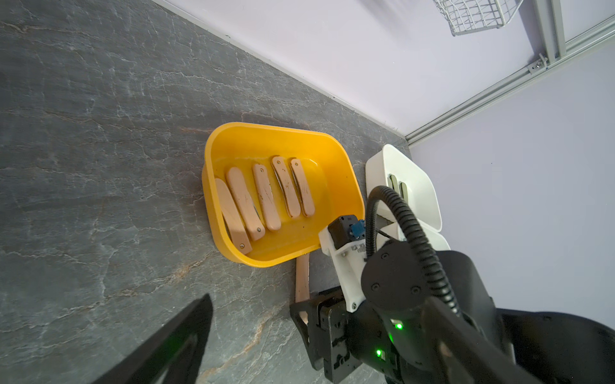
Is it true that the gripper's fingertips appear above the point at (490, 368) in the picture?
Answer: yes
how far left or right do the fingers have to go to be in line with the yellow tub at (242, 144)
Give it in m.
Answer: 0.093 to the left
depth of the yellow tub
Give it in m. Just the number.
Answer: 0.298
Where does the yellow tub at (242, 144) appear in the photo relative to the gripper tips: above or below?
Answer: above
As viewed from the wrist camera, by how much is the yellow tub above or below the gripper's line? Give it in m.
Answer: 0.005 up
